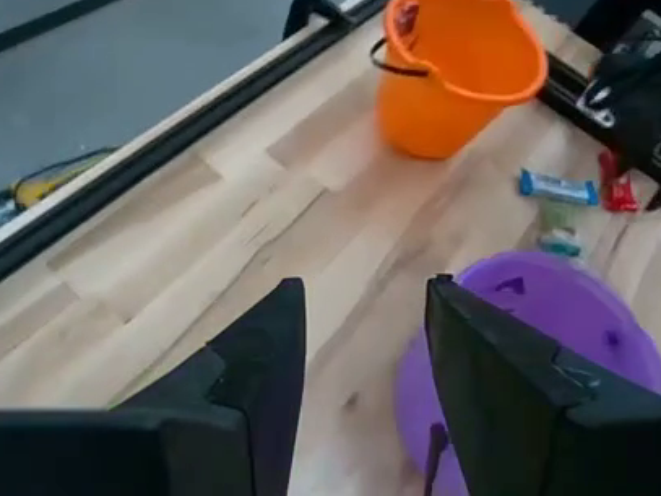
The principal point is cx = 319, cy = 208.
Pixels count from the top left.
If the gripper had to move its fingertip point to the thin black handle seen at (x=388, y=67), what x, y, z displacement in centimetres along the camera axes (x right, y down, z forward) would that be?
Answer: (5.5, -15.0, 38.0)
